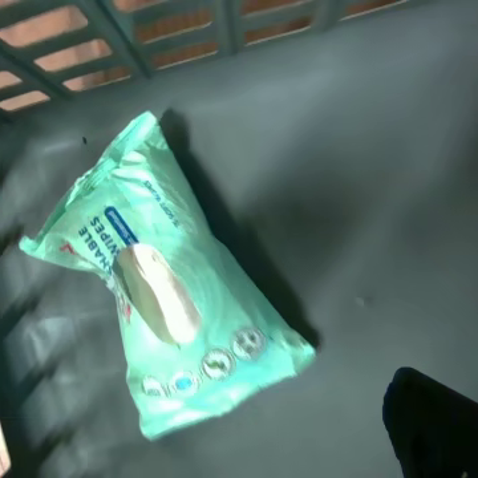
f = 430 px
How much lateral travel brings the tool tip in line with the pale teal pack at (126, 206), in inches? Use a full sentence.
The sideways correction needed to align the end effector with the pale teal pack at (126, 206) is 0.7 in left.
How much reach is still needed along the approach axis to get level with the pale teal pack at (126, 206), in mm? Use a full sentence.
The forward offset of the pale teal pack at (126, 206) from the gripper's fingertips along the gripper's axis is 85 mm.
